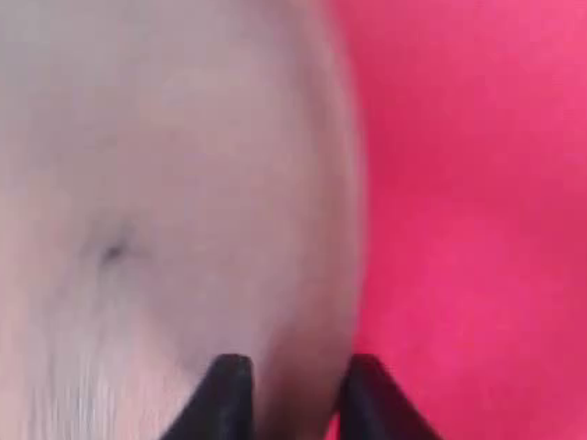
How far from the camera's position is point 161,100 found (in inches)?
5.02

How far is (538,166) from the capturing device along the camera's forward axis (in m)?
0.113

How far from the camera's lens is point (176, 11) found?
4.97 inches

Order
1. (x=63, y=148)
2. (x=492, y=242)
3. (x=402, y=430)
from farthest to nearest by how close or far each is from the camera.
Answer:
(x=63, y=148), (x=492, y=242), (x=402, y=430)

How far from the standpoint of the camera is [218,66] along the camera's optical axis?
4.84 inches

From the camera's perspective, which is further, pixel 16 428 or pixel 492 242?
pixel 16 428

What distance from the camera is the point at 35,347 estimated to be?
5.46 inches

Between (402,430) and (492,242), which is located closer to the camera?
(402,430)

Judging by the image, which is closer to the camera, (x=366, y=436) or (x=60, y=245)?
(x=366, y=436)

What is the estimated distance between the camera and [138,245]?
0.130 m

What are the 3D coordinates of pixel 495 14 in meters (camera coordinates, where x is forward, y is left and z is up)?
(0.116, -0.034, 0.035)

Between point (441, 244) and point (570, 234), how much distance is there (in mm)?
21

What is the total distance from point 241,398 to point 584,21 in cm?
7.9

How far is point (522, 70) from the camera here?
4.49 inches

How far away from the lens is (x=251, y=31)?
0.397ft

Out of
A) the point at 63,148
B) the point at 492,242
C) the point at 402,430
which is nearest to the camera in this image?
the point at 402,430

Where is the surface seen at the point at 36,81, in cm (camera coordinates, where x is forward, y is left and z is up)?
(13.9, 5.2, 2.8)

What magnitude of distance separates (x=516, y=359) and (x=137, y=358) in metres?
0.067

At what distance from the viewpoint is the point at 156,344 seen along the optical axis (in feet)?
0.417

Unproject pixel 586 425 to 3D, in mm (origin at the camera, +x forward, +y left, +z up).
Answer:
(109, -46, -32)

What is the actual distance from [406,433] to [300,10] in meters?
0.073

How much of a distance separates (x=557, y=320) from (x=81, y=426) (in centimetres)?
8.9
